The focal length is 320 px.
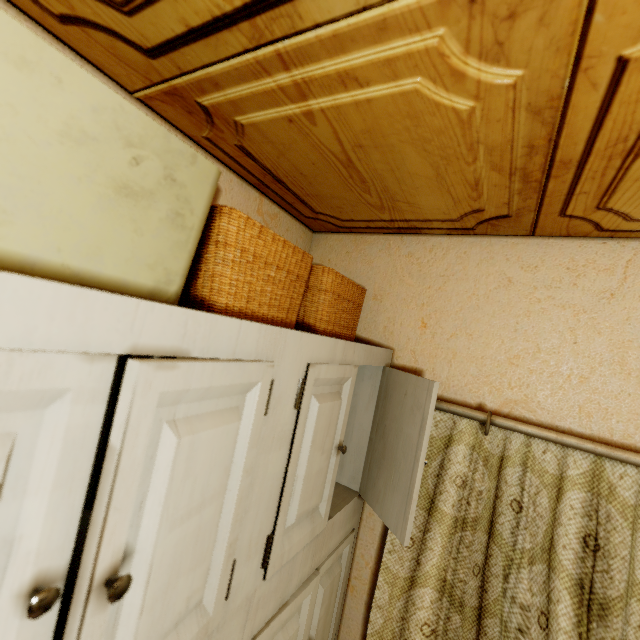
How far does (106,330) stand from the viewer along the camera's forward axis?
12.6 inches

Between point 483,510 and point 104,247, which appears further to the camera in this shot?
point 483,510

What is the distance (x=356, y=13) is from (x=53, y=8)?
0.52m

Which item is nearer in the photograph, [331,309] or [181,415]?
[181,415]

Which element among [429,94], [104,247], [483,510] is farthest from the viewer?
[483,510]

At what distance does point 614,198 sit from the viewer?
75 centimetres

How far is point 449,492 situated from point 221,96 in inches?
46.7

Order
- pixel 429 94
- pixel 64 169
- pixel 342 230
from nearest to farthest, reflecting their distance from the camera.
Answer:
pixel 64 169
pixel 429 94
pixel 342 230

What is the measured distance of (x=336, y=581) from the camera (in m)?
1.00

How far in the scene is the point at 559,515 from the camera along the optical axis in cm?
83

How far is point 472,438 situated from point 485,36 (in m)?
0.93

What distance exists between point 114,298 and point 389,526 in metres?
0.94

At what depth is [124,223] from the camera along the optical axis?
0.40m

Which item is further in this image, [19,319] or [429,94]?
[429,94]

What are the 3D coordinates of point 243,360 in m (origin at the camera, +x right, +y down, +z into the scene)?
(-0.12, 0.06, 0.49)

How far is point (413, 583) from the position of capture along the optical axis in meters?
0.97

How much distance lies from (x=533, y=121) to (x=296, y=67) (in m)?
0.43

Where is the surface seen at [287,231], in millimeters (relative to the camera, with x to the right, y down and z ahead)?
(-132, -359, 1297)

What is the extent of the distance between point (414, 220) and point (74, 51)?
0.96 m

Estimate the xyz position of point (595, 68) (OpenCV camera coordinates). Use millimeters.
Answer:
(393, -359, 457)

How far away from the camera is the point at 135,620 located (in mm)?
362

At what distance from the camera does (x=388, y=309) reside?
1.24 meters

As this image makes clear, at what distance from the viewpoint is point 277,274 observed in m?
0.71
